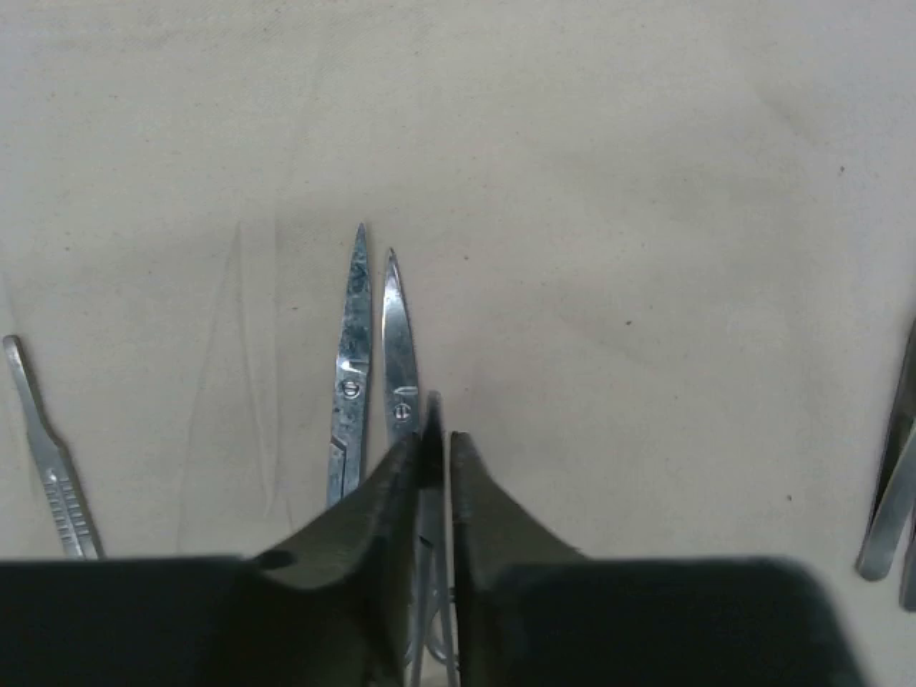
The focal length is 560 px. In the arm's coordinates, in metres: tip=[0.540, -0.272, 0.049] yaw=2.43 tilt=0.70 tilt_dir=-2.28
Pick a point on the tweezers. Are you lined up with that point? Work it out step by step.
Tweezers: pixel (895, 494)
Spot straight below the gripper: (439, 418)
Error right in the picture ≈ 0.145 m
Error up in the picture ≈ -0.024 m
Picture right, in the arm's axes = (cos(yaw), sin(yaw)) = (cos(2.43), sin(2.43)) = (-0.757, 0.653)
Picture up, in the arm's axes = (-sin(yaw), cos(yaw)) = (-0.653, -0.757)
Move = error right × picture right + error up × picture up = 0.145 × (-0.757, 0.653) + (-0.024) × (-0.653, -0.757) = (-0.094, 0.113) m
Goal = tip + move = (0.540, -0.272) + (-0.094, 0.113) = (0.446, -0.159) m
Length of the move = √((-0.094)² + 0.113²) = 0.147 m
Lined up (within 0.02 m)? 0.147 ≥ 0.02, so no
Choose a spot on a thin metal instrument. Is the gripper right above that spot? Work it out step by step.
Thin metal instrument: pixel (75, 525)
Spot straight below the gripper: (439, 418)
Error right in the picture ≈ -0.115 m
Error up in the picture ≈ -0.036 m
Picture right, in the arm's axes = (cos(yaw), sin(yaw)) = (cos(2.43), sin(2.43)) = (-0.757, 0.653)
Picture up, in the arm's axes = (-sin(yaw), cos(yaw)) = (-0.653, -0.757)
Move = error right × picture right + error up × picture up = -0.115 × (-0.757, 0.653) + (-0.036) × (-0.653, -0.757) = (0.111, -0.048) m
Goal = tip + move = (0.540, -0.272) + (0.111, -0.048) = (0.651, -0.320) m
Length of the move = √(0.111² + (-0.048)²) = 0.121 m
Lined up (within 0.02 m)? 0.121 ≥ 0.02, so no
